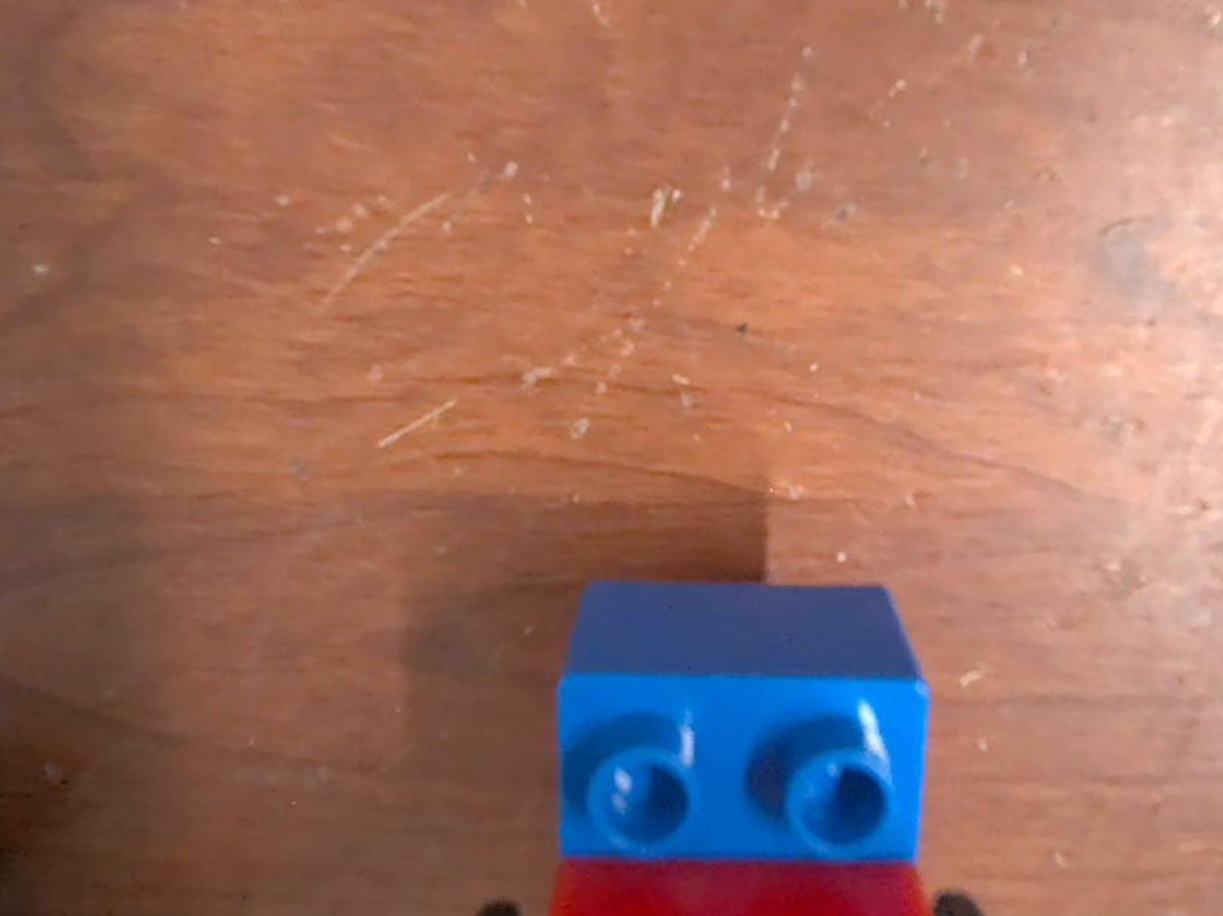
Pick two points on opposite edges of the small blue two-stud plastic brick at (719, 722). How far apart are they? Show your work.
Real span ≈ 3.2 cm
Edges: (559, 719), (926, 726)
Span in the image = √((926 − 559)² + (726 − 719)²) = 367 px
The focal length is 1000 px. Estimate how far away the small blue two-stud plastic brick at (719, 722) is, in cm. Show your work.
Distance = focal length × real span / span in the image = 1000 × 3.2 / 367 = 8.7 cm
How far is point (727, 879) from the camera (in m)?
0.085
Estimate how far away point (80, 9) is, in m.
0.112
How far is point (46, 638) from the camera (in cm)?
12.7
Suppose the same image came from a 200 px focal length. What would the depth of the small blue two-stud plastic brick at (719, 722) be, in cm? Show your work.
Distance = focal length × real span / span in the image = 200 × 3.2 / 367 = 1.7 cm
